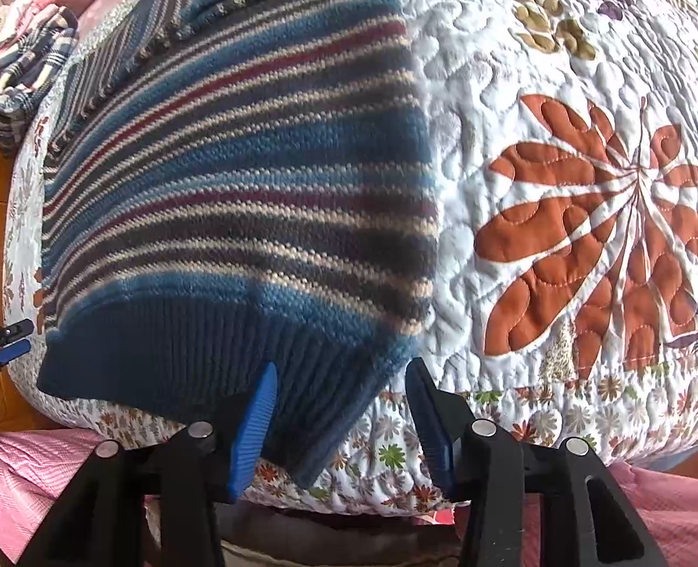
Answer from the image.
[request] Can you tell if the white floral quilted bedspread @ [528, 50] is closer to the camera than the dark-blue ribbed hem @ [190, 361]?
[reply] Yes
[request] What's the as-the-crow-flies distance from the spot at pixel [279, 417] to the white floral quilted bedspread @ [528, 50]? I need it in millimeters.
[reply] Approximately 266 millimeters
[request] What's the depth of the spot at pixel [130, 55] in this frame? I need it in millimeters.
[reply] Approximately 232 millimeters
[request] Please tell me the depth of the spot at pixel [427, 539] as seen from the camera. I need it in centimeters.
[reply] Approximately 23.3 centimeters
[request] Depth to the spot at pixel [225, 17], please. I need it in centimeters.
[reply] Approximately 20.7 centimeters
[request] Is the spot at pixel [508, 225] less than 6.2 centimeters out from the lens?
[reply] No
